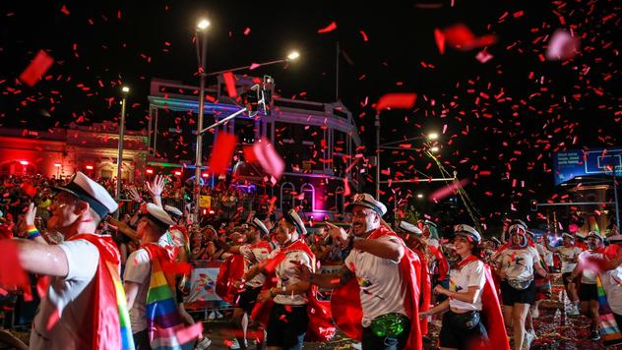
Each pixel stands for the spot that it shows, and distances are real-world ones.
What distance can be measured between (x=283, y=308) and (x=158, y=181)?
247 cm

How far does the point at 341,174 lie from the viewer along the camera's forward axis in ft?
145

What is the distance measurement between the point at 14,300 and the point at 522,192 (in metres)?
53.2

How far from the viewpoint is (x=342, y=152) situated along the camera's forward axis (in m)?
45.1

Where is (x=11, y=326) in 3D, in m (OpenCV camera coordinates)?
(-5.84, 2.96, 9.28)

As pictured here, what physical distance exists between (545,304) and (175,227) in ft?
41.8

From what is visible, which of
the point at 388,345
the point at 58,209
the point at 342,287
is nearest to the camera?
the point at 58,209

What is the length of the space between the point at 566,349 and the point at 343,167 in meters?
36.4

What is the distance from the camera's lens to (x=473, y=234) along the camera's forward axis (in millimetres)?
6148

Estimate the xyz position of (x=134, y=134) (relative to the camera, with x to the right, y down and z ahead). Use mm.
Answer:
(-13765, -3185, 37046)

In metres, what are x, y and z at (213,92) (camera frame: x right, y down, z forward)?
(-7.77, -6.52, 37.71)

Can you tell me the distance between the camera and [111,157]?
36.6 metres

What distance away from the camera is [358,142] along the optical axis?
178 feet

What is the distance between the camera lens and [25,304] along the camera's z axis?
370 inches

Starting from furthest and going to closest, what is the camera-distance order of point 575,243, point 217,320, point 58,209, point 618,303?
point 575,243 > point 217,320 > point 618,303 > point 58,209

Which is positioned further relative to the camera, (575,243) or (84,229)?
(575,243)

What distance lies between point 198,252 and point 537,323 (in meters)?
8.64

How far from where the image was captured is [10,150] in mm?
36163

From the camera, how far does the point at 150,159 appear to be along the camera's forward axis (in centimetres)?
3571

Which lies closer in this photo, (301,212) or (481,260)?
(481,260)

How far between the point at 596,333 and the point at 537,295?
1556 millimetres

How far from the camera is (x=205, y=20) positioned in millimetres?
12621

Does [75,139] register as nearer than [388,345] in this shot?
No
